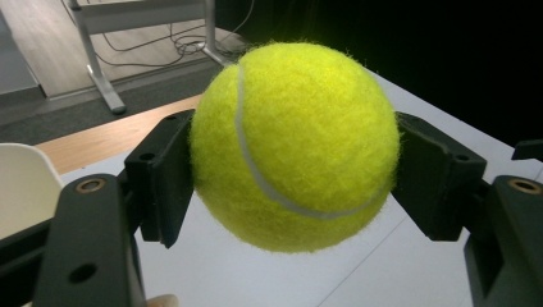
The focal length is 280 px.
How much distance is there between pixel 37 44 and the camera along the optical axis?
1859mm

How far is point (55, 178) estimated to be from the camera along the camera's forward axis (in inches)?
6.28

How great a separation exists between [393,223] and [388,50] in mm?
1204

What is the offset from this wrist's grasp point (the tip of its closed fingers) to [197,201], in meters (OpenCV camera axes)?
(-0.093, 0.062, 0.226)

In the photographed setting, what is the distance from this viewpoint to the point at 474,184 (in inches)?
2.91

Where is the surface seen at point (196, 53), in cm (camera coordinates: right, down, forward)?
(-56.0, -75.6, 207.7)

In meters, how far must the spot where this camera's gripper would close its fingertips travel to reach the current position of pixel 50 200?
0.198

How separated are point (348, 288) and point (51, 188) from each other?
0.275 metres

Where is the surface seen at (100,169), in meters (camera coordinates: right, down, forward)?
(-0.215, 0.020, 0.348)

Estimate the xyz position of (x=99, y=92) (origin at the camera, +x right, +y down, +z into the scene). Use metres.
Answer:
(-0.973, -0.346, 1.561)

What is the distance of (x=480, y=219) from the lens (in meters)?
0.071

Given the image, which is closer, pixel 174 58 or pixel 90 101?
pixel 90 101

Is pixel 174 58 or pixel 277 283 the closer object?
pixel 277 283

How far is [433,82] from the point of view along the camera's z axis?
118.9 centimetres

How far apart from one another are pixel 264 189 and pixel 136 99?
1717 millimetres

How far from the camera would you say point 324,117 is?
0.229 feet

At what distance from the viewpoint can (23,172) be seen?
0.188m

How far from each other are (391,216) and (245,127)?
0.339 m

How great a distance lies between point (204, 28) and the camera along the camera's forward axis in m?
2.408

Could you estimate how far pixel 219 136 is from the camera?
0.247ft

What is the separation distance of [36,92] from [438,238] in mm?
1864

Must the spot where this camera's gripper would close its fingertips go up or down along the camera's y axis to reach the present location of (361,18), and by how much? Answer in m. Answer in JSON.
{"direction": "up", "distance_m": 0.670}

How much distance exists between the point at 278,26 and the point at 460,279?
5.840ft

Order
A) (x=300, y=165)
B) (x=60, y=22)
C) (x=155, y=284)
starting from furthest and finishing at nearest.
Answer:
1. (x=60, y=22)
2. (x=155, y=284)
3. (x=300, y=165)

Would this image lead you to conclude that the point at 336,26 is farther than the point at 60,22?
No

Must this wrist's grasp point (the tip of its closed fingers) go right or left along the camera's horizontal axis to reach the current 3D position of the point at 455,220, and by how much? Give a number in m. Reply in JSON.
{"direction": "right", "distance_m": 0.048}

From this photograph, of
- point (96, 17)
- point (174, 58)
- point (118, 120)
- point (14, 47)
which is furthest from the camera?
point (174, 58)
